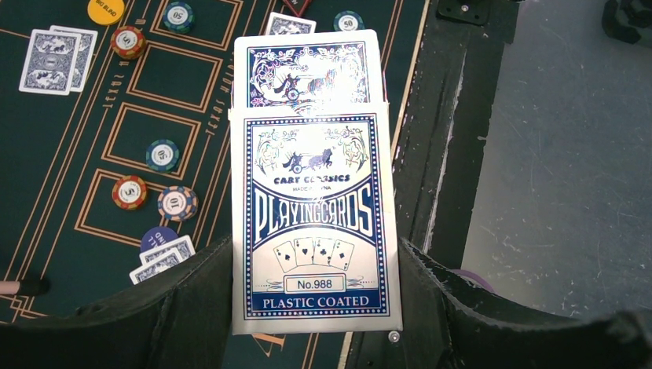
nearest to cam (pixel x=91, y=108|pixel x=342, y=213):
Pixel x=342, y=213.
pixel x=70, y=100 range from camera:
44.2 cm.
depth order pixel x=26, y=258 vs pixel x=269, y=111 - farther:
Pixel x=26, y=258.
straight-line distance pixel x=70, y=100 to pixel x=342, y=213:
47.8 cm.
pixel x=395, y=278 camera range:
12.2 cm.
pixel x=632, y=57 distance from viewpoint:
45.5 cm.
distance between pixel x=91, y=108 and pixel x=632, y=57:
73.4 cm.
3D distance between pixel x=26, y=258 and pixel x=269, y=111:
44.9 cm.
